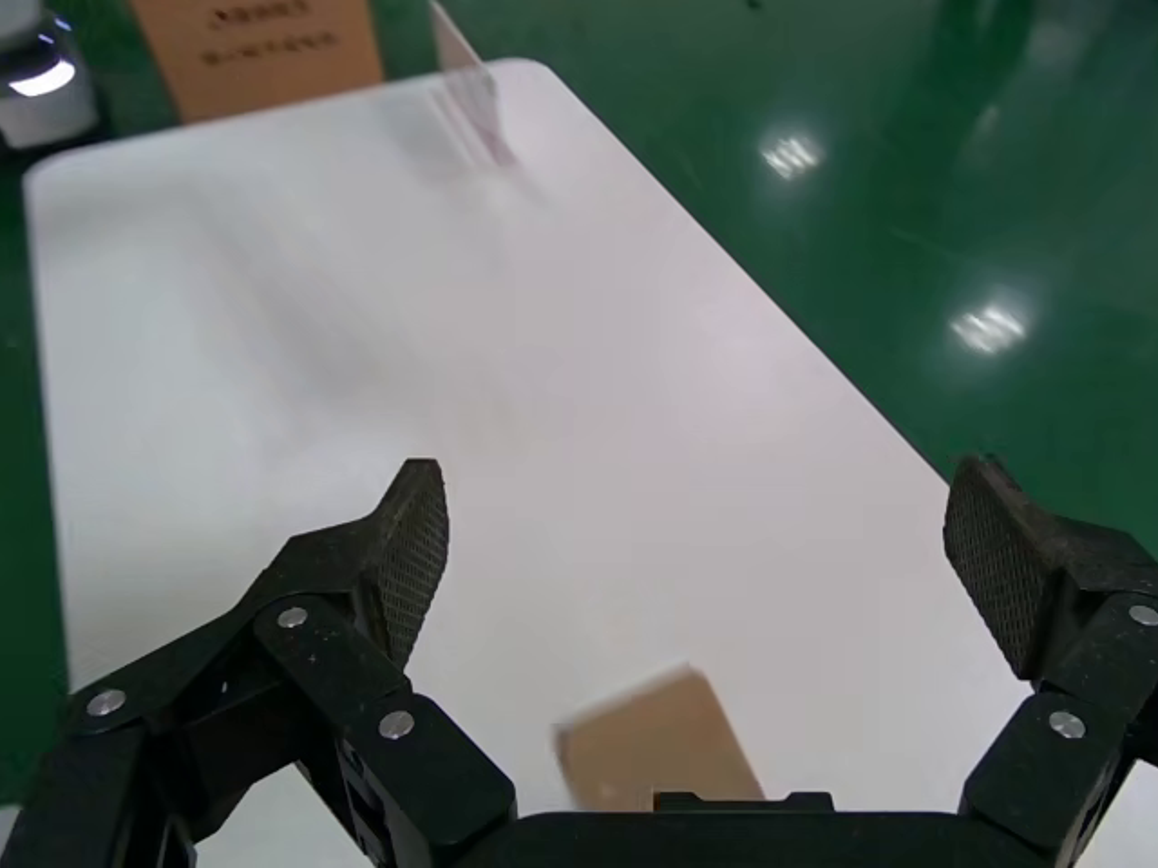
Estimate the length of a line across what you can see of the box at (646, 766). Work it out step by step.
Actual size ≈ 5.0 cm
Endpoints: (572, 801), (730, 728)
Apparent size = √((730 − 572)² + (801 − 728)²) = 174 px
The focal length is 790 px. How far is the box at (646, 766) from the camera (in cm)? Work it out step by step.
Distance from the camera = focal length × actual size / apparent size = 790 × 5.0 / 174 = 22.7 cm
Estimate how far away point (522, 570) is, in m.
0.502
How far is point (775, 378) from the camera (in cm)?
59.8
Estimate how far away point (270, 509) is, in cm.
52.9
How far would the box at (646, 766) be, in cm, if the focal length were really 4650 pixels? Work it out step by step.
Distance from the camera = focal length × actual size / apparent size = 4650 × 5.0 / 174 = 133.6 cm
